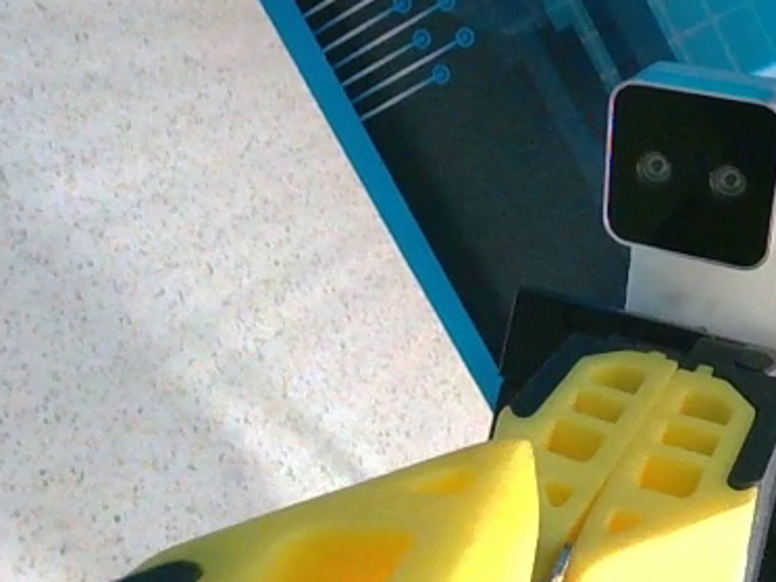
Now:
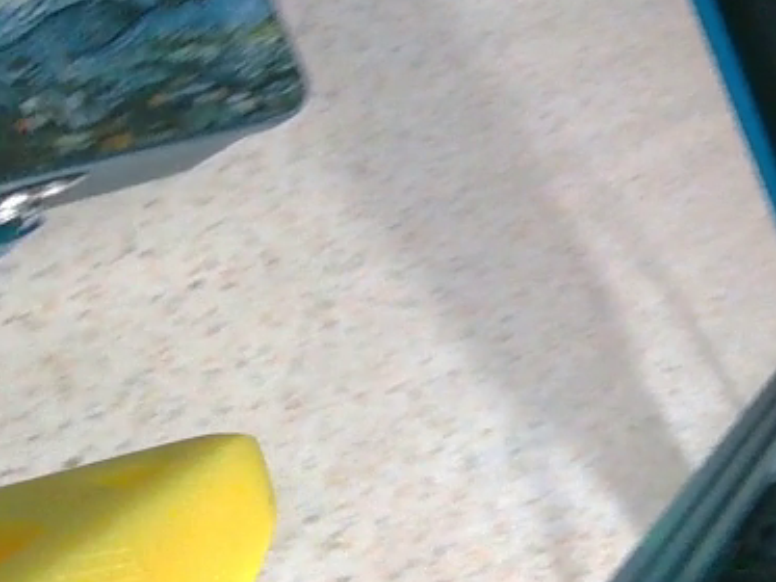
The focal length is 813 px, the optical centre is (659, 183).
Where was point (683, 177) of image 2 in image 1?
[337, 321]
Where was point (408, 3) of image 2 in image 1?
out of view
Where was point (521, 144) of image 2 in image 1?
[128, 330]
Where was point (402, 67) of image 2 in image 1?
out of view
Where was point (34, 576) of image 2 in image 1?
on the gripper
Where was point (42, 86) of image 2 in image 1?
out of view
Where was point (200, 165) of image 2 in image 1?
out of view
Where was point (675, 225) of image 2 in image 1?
[329, 371]
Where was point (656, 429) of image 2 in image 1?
out of view
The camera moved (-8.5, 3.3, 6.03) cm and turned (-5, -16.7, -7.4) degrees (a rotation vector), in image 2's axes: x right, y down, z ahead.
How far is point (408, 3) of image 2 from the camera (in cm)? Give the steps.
In image 1: out of view, so can't triangulate
Estimated depth: about 43.5 cm
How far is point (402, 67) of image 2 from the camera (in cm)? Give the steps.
In image 1: out of view, so can't triangulate
Estimated depth: about 41.8 cm
